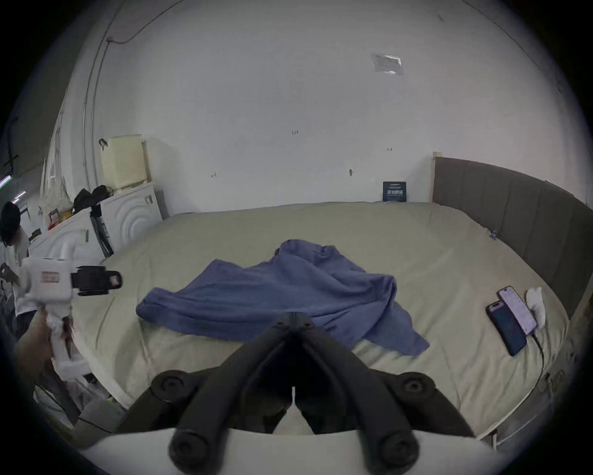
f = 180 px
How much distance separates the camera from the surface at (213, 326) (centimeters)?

27.2 cm

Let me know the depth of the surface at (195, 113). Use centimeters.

97.0 cm

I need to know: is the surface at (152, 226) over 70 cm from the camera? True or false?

True

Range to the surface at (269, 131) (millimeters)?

1003 mm

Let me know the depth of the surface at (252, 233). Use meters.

0.728 m

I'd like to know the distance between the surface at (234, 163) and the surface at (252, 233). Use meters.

0.690 m

